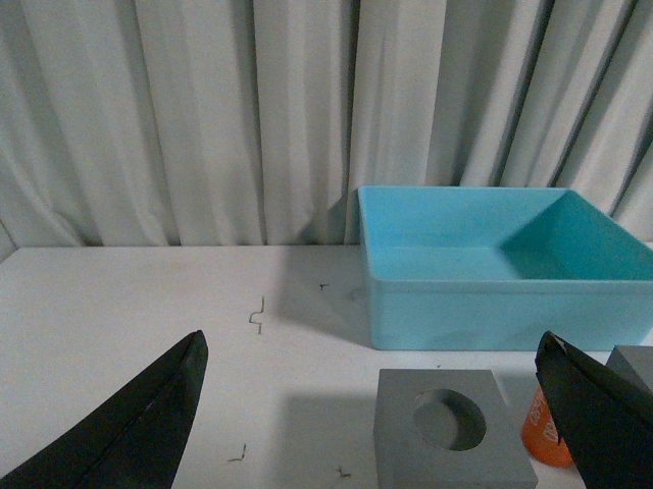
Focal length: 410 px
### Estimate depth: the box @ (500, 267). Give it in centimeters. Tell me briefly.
58.7 centimetres, roughly.

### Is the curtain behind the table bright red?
No, the curtain is a pale greyish white.

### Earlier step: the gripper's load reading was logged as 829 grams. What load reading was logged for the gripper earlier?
The logged load reading was 829 grams.

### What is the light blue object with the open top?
It is an open, rectangular bin.

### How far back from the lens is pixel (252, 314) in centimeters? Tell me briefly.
The depth is 50.4 centimetres.

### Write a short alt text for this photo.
Gripper above a white table with a bin and blocks

